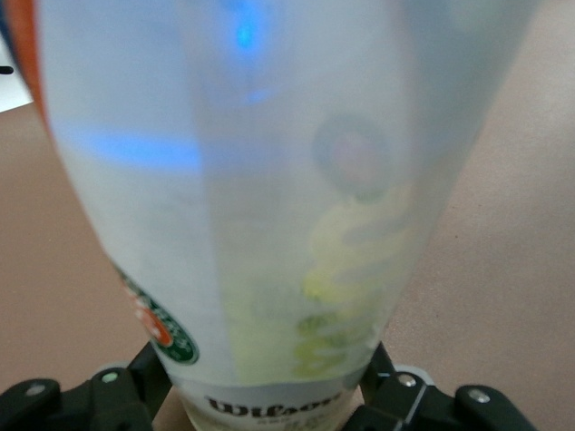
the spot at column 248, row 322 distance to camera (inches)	3
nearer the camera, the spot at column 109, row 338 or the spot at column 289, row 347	spot at column 289, row 347
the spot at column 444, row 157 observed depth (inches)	8
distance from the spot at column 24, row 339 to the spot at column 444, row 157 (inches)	10
